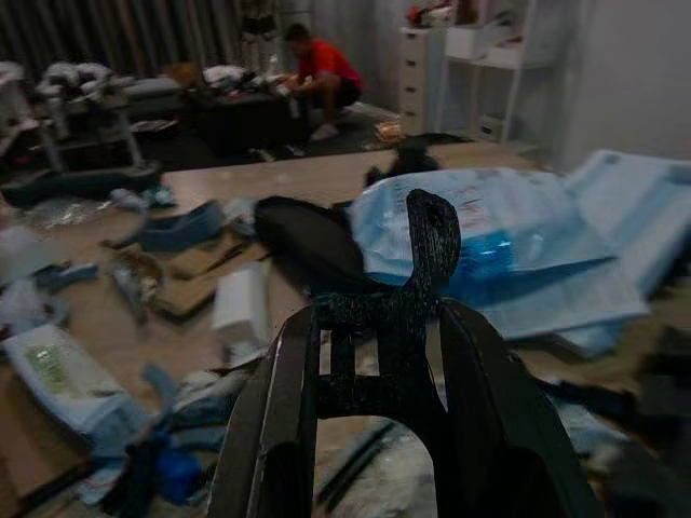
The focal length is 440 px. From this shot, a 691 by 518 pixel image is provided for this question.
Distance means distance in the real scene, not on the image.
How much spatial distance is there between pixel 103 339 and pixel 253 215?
18.1 centimetres

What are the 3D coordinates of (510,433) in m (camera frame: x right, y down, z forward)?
(0.025, 0.027, 0.066)

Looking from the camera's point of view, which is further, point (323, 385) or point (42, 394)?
point (42, 394)

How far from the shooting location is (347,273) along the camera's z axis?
0.33m

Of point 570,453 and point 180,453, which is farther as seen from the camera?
point 180,453

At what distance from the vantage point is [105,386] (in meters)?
0.28

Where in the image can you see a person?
(323, 71)

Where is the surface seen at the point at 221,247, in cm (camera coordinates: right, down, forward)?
(-12.5, -0.5, 44.7)

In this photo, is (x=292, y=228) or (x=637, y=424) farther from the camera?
(x=292, y=228)

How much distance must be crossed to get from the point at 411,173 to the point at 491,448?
14.94 inches

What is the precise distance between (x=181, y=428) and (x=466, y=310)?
0.22 meters

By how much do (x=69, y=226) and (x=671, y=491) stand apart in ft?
1.94

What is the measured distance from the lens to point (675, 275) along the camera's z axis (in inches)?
14.07

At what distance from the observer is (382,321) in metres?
0.11

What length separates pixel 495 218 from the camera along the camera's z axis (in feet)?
1.12

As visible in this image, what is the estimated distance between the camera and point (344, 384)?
9.9 centimetres

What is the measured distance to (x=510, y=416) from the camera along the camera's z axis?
0.07 metres

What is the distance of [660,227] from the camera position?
0.32 metres
